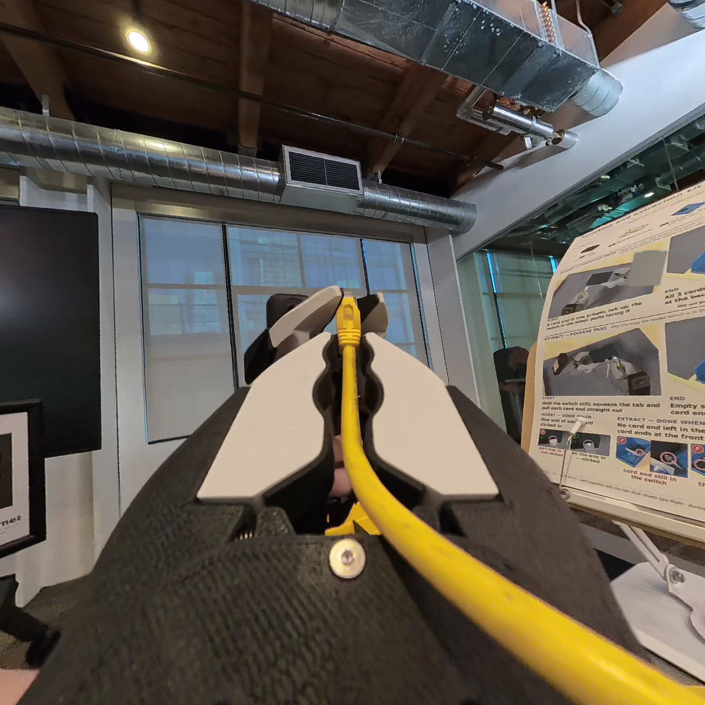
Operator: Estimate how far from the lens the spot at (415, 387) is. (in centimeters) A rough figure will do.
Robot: 9 cm.
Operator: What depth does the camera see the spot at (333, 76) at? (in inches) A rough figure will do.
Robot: 92 in.
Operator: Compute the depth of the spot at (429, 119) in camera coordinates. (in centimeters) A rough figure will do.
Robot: 283 cm.
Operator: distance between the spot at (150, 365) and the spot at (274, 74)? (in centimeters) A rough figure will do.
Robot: 253 cm.
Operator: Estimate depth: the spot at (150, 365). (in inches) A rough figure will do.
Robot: 100 in.
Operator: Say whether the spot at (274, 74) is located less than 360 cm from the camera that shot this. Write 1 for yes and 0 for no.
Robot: 1
